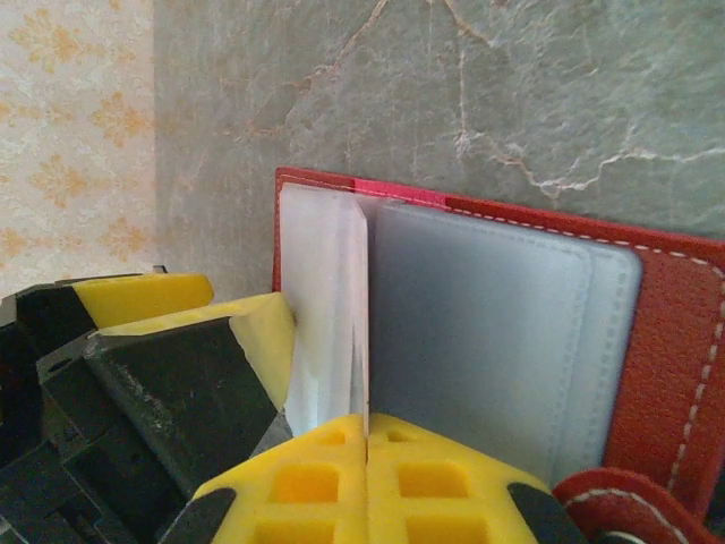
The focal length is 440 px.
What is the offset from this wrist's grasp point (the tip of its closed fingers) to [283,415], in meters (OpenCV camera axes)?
(-0.039, 0.034, 0.114)

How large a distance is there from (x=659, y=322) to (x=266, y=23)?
0.193 m

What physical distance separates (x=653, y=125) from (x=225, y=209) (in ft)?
0.780

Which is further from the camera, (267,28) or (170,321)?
(267,28)

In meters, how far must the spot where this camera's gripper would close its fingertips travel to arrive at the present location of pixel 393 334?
0.028

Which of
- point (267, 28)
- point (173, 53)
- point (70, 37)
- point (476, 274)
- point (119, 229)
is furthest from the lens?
point (119, 229)

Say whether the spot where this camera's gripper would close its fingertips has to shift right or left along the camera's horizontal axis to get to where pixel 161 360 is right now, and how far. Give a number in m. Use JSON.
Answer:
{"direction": "left", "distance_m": 0.055}

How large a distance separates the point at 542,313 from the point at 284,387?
0.092m

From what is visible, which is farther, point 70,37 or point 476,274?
point 70,37

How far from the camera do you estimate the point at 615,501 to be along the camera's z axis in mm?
64

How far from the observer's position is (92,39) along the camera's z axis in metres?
0.457

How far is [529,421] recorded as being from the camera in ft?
0.264

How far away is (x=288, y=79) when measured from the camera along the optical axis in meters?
0.177

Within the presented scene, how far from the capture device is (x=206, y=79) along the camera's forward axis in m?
0.287

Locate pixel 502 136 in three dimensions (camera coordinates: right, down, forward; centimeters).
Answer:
(2.8, -2.7, 9.0)

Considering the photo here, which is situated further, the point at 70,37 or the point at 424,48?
the point at 70,37

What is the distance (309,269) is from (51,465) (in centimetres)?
9.2

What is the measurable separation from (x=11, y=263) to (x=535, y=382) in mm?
606

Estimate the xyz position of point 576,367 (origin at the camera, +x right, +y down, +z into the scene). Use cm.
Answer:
(3.5, 1.6, 7.3)

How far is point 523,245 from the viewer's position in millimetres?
80

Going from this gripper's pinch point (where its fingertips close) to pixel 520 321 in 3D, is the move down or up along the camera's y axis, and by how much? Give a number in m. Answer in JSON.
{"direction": "up", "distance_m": 0.025}

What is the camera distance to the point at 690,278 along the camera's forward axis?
0.060m

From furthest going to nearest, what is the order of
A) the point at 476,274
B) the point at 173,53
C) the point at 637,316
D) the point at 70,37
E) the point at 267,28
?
the point at 70,37
the point at 173,53
the point at 267,28
the point at 476,274
the point at 637,316

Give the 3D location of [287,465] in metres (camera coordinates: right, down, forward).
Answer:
(-0.013, 0.032, 0.071)

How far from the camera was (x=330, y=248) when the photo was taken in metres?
0.139

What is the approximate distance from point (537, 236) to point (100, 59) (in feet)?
1.790

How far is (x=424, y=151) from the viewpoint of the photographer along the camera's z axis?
4.36 inches
